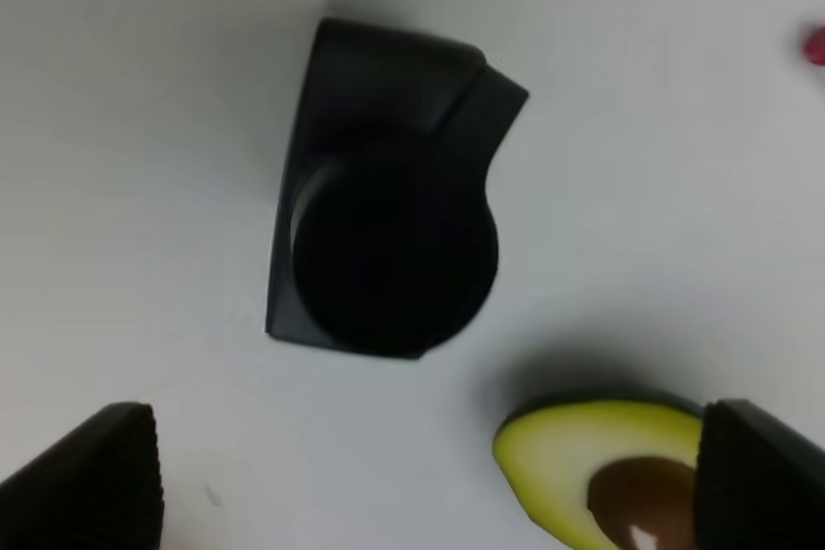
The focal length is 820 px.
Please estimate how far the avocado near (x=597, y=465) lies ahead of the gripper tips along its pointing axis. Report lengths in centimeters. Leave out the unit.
12.5

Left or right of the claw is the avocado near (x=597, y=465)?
right

